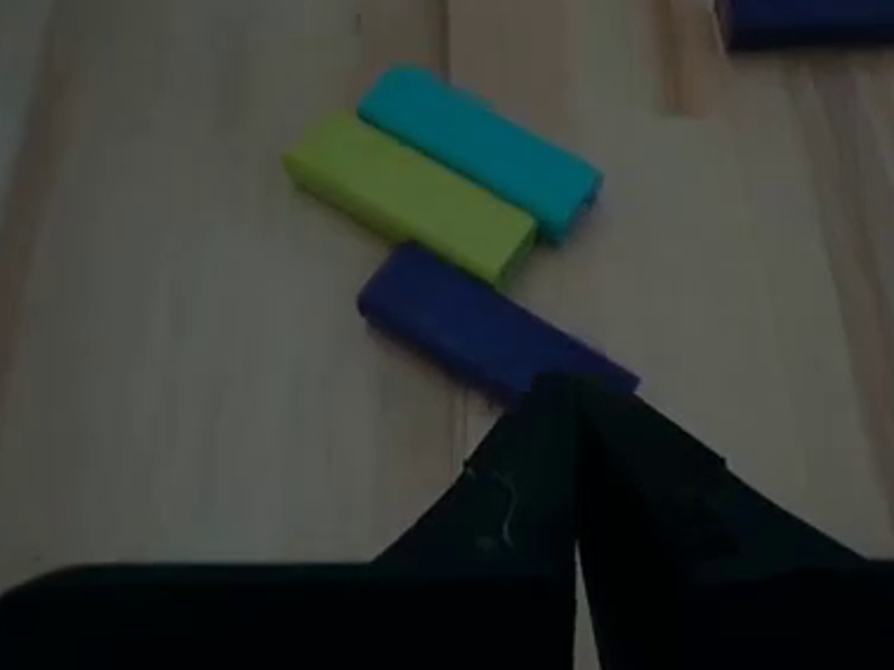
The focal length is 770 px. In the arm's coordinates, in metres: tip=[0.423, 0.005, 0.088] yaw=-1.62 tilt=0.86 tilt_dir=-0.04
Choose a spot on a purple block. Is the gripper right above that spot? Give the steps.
Purple block: pixel (489, 331)
Where the gripper would land: (549, 528)
Error right in the image ≈ -0.015 m
Error up in the image ≈ 0.049 m
Image right, in the arm's axes = (cos(yaw), sin(yaw)) = (cos(-1.62), sin(-1.62)) = (-0.049, -0.999)
Image up, in the arm's axes = (-sin(yaw), cos(yaw)) = (0.999, -0.049)
Move = error right × image right + error up × image up = -0.015 × (-0.049, -0.999) + 0.049 × (0.999, -0.049) = (0.050, 0.013) m
Goal = tip + move = (0.423, 0.005) + (0.050, 0.013) = (0.473, 0.018) m
Length of the move = √(0.050² + 0.013²) = 0.052 m
Lined up (within 0.02 m)? 0.052 ≥ 0.02, so no
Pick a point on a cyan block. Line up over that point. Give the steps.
Cyan block: pixel (482, 147)
Where the gripper would land: (549, 528)
Error right in the image ≈ -0.017 m
Error up in the image ≈ 0.107 m
Image right, in the arm's axes = (cos(yaw), sin(yaw)) = (cos(-1.62), sin(-1.62)) = (-0.049, -0.999)
Image up, in the arm's axes = (-sin(yaw), cos(yaw)) = (0.999, -0.049)
Move = error right × image right + error up × image up = -0.017 × (-0.049, -0.999) + 0.107 × (0.999, -0.049) = (0.108, 0.012) m
Goal = tip + move = (0.423, 0.005) + (0.108, 0.012) = (0.531, 0.017) m
Length of the move = √(0.108² + 0.012²) = 0.109 m
Lined up to begin with (within 0.02 m)? 0.109 ≥ 0.02, so no
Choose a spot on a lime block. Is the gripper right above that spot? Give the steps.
Lime block: pixel (411, 199)
Where the gripper would land: (549, 528)
Error right in the image ≈ -0.037 m
Error up in the image ≈ 0.089 m
Image right, in the arm's axes = (cos(yaw), sin(yaw)) = (cos(-1.62), sin(-1.62)) = (-0.049, -0.999)
Image up, in the arm's axes = (-sin(yaw), cos(yaw)) = (0.999, -0.049)
Move = error right × image right + error up × image up = -0.037 × (-0.049, -0.999) + 0.089 × (0.999, -0.049) = (0.091, 0.033) m
Goal = tip + move = (0.423, 0.005) + (0.091, 0.033) = (0.514, 0.038) m
Length of the move = √(0.091² + 0.033²) = 0.097 m
Lined up (within 0.02 m)? 0.097 ≥ 0.02, so no
